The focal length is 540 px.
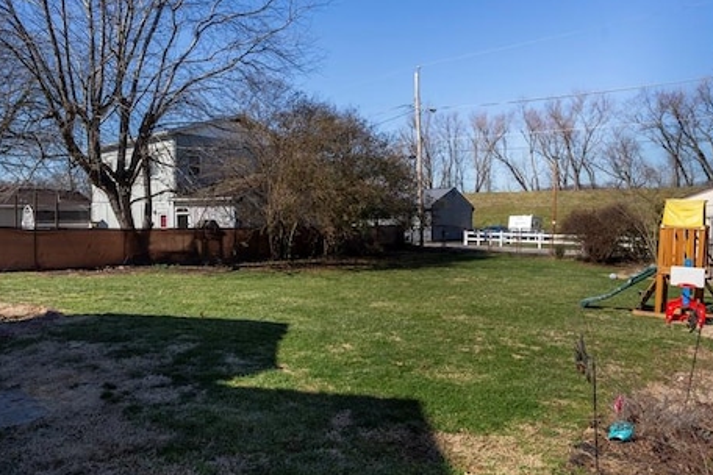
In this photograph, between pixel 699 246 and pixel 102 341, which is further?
pixel 699 246

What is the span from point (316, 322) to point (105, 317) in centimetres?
310

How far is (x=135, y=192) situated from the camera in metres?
28.9

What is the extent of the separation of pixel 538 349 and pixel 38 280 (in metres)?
11.4

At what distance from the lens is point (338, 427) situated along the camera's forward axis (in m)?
3.94

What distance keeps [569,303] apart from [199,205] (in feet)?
49.2

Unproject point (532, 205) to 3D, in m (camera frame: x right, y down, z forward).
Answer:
(14.32, -2.61, 44.92)

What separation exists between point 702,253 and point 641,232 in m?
9.82

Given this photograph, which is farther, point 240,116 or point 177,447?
point 240,116

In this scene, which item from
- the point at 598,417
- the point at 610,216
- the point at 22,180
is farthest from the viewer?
the point at 610,216

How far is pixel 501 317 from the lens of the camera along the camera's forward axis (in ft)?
28.5

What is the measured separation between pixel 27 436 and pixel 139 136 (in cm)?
1420

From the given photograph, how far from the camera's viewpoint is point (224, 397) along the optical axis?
446 centimetres

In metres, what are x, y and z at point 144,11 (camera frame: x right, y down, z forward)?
(-6.05, -6.44, 15.25)

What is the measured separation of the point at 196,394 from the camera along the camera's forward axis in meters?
4.52

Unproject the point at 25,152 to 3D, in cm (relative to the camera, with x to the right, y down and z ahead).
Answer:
(-993, -256, 1592)

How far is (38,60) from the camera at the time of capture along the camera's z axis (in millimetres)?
14316

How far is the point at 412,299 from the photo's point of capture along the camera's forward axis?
10.8 metres

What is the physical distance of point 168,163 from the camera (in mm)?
18001

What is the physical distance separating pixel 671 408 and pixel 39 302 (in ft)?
30.8

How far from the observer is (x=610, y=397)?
4812 millimetres

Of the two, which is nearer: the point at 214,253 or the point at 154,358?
the point at 154,358

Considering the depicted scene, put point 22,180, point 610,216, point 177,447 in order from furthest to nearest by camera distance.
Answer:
point 610,216
point 22,180
point 177,447
